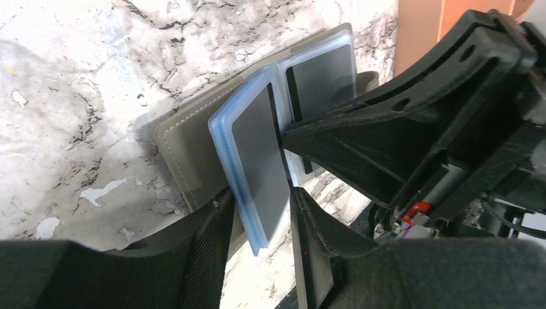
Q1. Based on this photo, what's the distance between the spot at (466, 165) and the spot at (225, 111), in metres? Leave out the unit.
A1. 0.115

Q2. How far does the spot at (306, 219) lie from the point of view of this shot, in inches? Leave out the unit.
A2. 3.8

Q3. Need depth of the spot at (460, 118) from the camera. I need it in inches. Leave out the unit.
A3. 4.7

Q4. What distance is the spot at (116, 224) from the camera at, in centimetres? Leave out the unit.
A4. 12.7

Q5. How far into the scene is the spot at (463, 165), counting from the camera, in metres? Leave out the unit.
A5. 0.128

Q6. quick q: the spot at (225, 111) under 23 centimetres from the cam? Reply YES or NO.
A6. YES

